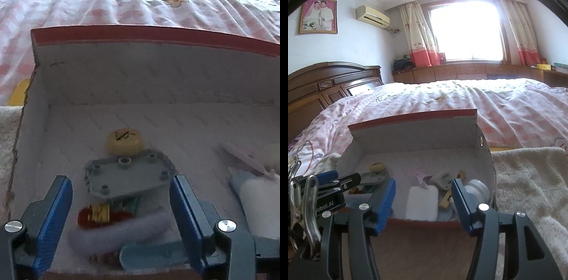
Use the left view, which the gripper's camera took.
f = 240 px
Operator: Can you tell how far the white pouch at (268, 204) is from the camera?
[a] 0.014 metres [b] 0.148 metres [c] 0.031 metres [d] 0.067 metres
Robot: [b] 0.148 metres
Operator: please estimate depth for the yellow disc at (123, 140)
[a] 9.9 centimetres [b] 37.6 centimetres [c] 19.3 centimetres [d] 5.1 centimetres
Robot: [c] 19.3 centimetres
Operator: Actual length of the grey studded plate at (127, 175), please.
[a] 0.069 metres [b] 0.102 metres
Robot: [a] 0.069 metres
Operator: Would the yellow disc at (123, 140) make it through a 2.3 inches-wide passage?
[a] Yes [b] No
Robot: [a] Yes
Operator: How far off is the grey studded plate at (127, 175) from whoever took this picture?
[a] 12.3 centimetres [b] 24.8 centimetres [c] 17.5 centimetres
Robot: [c] 17.5 centimetres
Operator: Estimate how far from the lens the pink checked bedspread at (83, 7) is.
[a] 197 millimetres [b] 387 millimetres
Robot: [b] 387 millimetres
